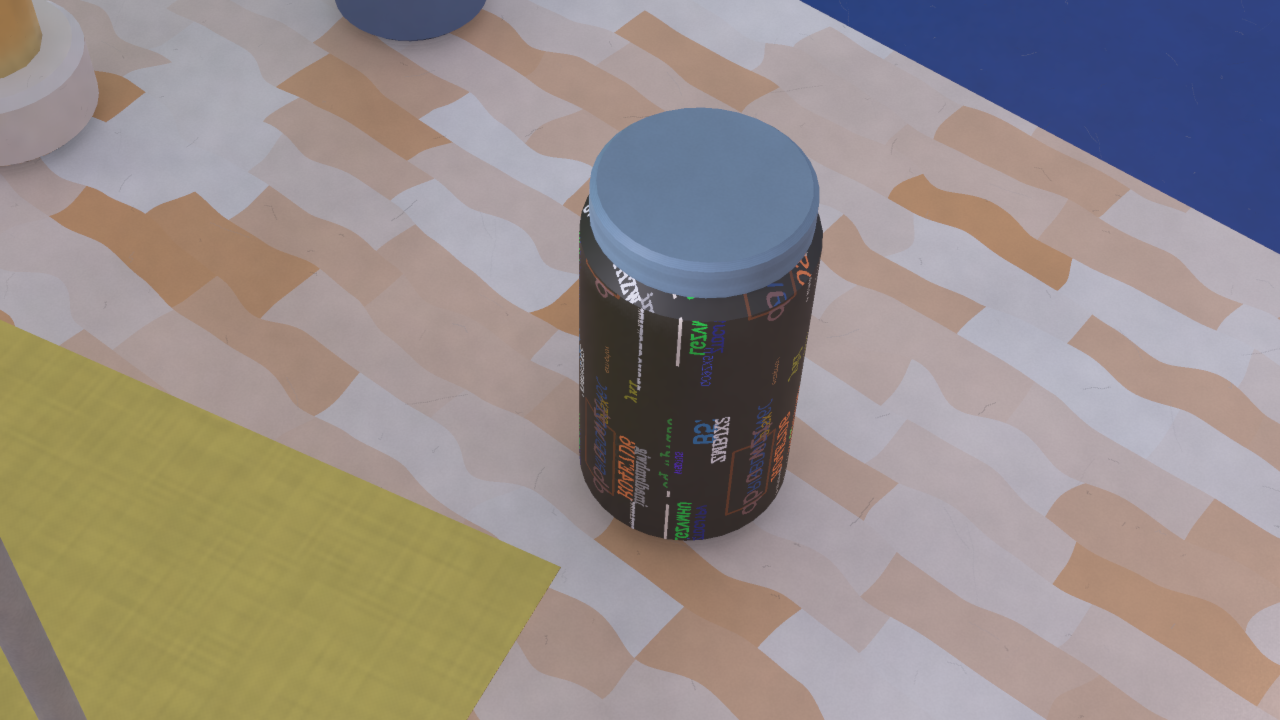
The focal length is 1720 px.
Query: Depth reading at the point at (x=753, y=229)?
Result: 49.1 cm
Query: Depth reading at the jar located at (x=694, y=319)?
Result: 49.5 cm
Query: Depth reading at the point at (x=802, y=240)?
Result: 49.4 cm
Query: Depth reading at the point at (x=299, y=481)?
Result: 60.2 cm
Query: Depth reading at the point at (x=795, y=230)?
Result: 49.1 cm
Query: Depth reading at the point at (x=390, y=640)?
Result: 56.3 cm
